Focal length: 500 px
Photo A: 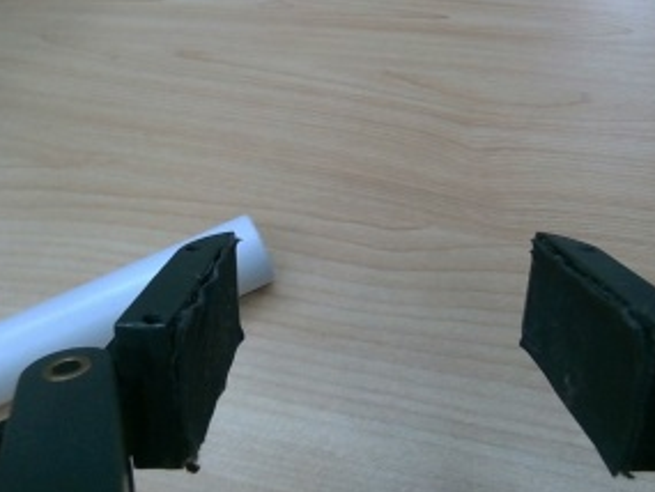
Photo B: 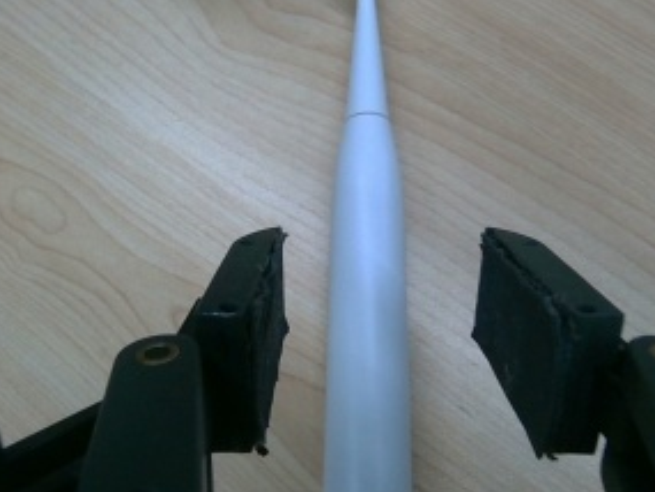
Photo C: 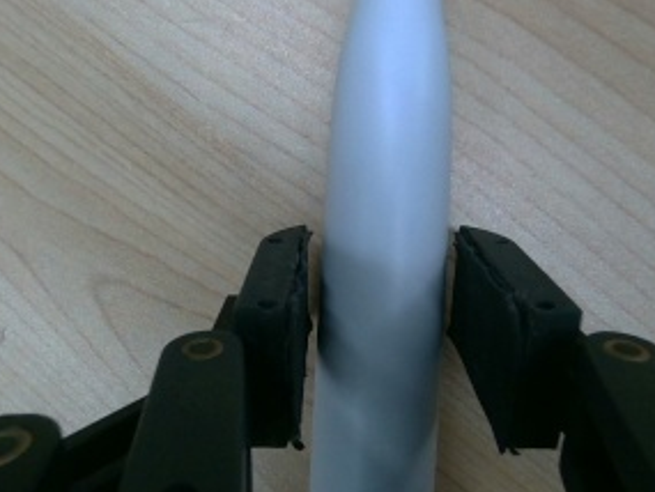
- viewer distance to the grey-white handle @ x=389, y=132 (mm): 82
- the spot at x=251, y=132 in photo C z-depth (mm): 113
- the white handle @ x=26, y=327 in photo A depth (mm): 160
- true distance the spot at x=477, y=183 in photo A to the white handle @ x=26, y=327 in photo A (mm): 171
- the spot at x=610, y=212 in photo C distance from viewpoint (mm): 108
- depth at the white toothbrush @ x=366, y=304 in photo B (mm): 154
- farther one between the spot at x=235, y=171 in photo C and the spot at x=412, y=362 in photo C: spot at x=235, y=171 in photo C
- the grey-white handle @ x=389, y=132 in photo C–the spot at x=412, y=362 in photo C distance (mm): 38
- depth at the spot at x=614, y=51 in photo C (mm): 106
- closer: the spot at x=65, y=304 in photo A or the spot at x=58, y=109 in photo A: spot at x=65, y=304 in photo A
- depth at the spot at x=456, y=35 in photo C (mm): 109
